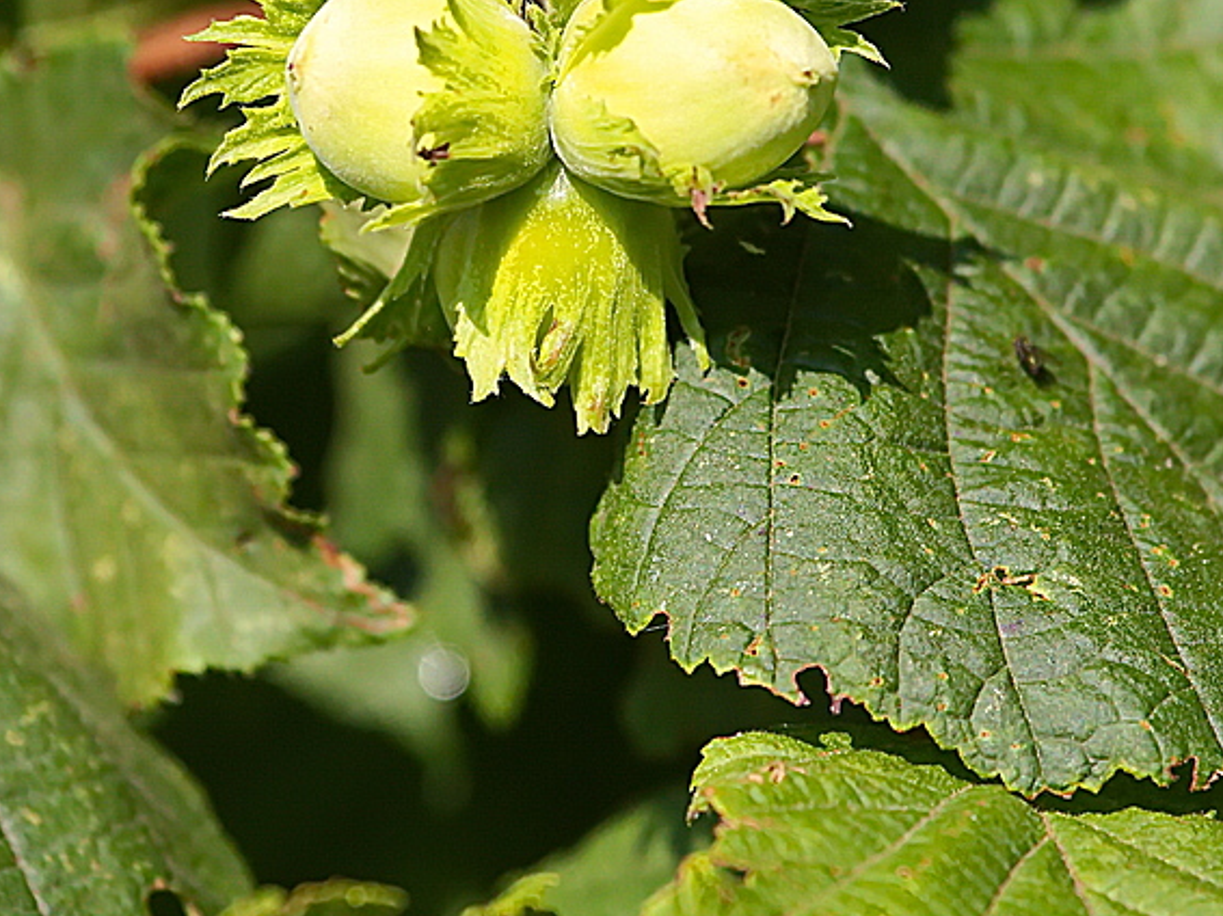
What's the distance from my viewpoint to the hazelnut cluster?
19.6 centimeters.
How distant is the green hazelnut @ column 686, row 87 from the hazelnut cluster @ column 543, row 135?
1.1 centimeters.
